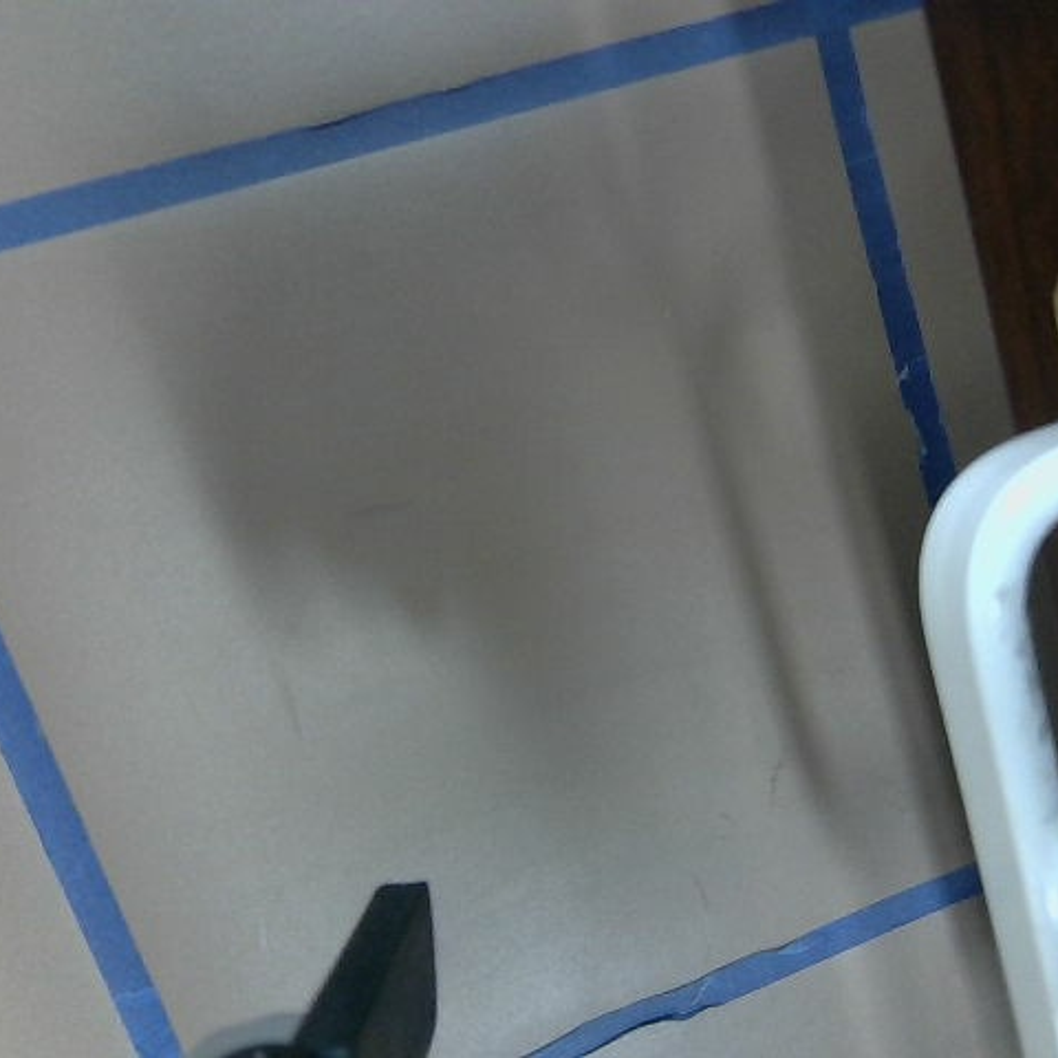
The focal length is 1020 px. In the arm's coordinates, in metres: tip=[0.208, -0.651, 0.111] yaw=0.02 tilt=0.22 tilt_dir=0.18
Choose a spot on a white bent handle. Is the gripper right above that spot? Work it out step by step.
White bent handle: at (990, 523)
Where the gripper would land: (616, 718)
Gap right in the image: about 0.035 m
Gap up in the image: about 0.058 m
Image right, in the arm's axes = (cos(yaw), sin(yaw)) = (cos(0.02), sin(0.02)) = (1.000, 0.020)
Image up, in the arm's axes = (-sin(yaw), cos(yaw)) = (-0.020, 1.000)
Move = gap right * image right + gap up * image up = 0.035 * (1.000, 0.020) + 0.058 * (-0.020, 1.000) = (0.034, 0.059) m
Goal = tip + move = (0.208, -0.651) + (0.034, 0.059) = (0.242, -0.592) m
Length of the move = sqrt(0.034^2 + 0.059^2) = 0.068 m
Lined up (within 0.02 m)? 0.068 >= 0.02, so no
